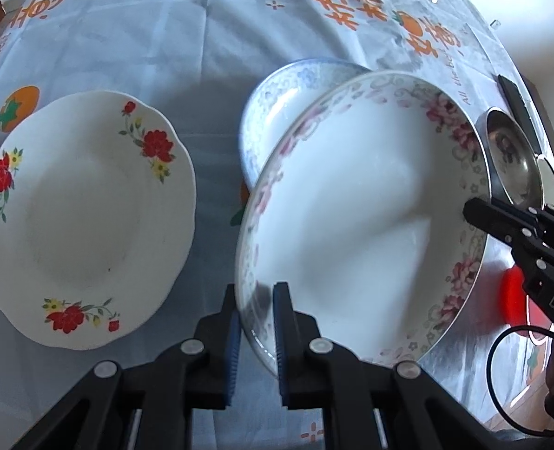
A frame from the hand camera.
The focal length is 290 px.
Measure pixel (475,68) to the pink-flowered plate at (360,218), straight line. About 423 mm
i need the depth for the red-flowered plate at (81,218) About 165 mm
What's the z-distance of the pink-flowered plate at (360,218) from the camera? About 146 mm
Is the pale blue-white tablecloth at (183,23) nearer the camera than pixel (446,46), or is it the reverse? The pale blue-white tablecloth at (183,23)
